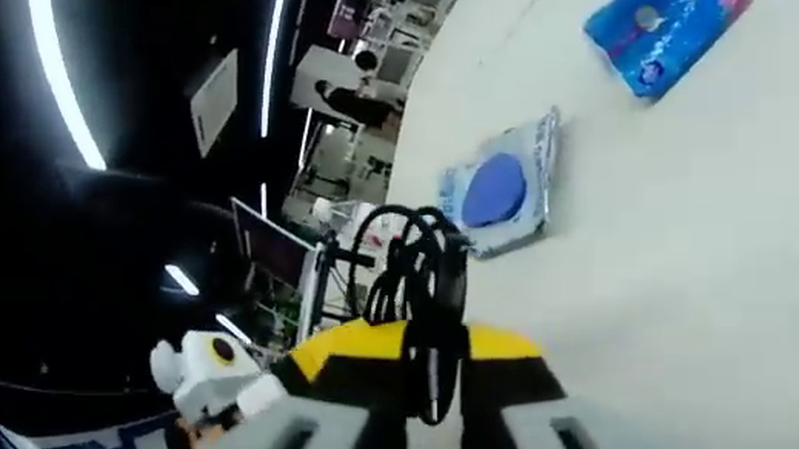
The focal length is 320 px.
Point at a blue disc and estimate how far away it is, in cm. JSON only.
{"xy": [499, 186], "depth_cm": 31.5}
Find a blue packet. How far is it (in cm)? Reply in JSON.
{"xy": [662, 28], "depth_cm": 16.0}
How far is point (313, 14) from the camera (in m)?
4.937
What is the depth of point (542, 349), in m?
0.199
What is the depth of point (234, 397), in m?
0.164
